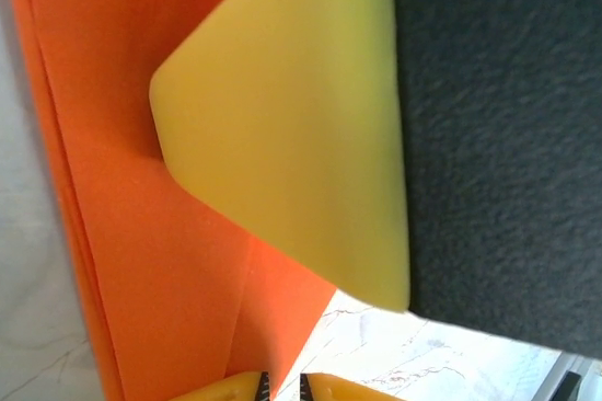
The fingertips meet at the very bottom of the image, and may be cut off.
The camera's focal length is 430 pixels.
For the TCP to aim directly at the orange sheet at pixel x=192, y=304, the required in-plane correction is 1 inch to the left and 1 inch up.
